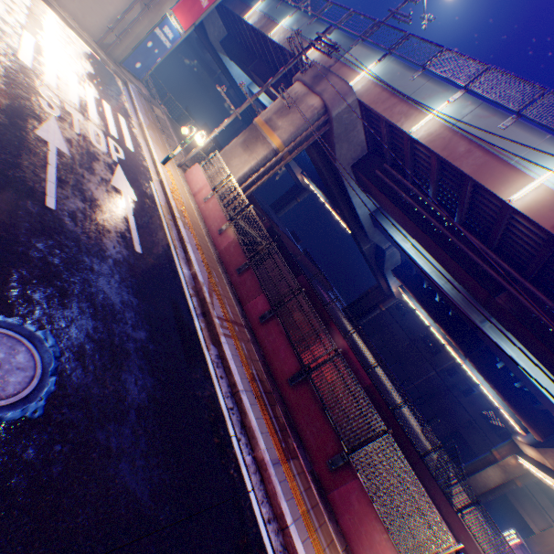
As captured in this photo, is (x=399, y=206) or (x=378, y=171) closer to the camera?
(x=399, y=206)

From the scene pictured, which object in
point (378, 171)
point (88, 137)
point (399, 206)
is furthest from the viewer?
point (378, 171)

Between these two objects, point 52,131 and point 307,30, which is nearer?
point 52,131

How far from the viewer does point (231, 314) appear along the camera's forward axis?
31.1 feet

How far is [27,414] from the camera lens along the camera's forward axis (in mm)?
3409

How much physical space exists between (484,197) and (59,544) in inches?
569

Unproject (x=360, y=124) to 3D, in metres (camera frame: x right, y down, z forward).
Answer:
(4.51, -8.20, 15.82)

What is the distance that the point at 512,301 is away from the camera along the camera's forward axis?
11602 millimetres

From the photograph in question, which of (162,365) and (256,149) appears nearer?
(162,365)

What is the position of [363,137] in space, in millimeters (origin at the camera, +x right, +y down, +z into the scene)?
(4870, -7860, 16547)

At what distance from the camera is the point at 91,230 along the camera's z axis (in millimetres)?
6541

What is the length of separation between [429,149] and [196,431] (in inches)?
506

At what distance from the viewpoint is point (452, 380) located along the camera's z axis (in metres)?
44.4

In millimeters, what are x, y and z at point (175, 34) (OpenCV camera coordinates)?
(-7157, -17008, 20577)

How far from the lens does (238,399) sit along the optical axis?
701 centimetres

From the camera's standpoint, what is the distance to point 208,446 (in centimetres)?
543

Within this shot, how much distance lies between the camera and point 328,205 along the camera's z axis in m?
44.8

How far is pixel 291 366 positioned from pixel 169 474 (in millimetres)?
4958

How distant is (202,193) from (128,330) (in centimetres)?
1006

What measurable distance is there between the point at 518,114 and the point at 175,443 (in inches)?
584

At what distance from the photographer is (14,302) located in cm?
410

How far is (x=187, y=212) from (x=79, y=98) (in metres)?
5.45

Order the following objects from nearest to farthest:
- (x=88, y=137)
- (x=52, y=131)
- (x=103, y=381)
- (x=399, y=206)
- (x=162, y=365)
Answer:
(x=103, y=381)
(x=162, y=365)
(x=52, y=131)
(x=88, y=137)
(x=399, y=206)
